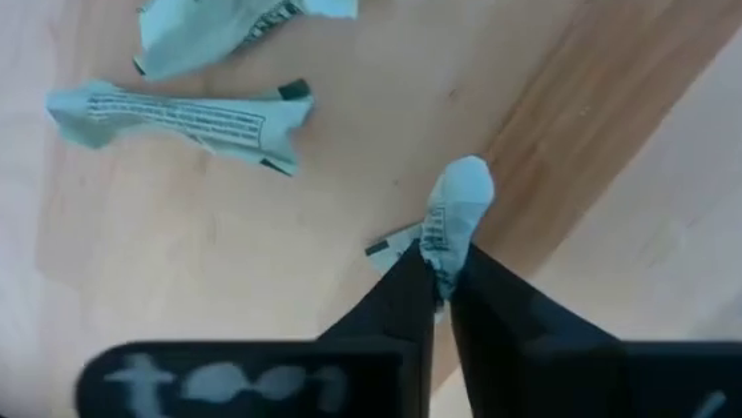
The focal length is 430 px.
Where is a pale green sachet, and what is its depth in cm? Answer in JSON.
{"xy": [241, 128], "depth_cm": 9.5}
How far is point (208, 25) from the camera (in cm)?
8.7
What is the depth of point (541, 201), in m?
0.103
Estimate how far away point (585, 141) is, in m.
0.095
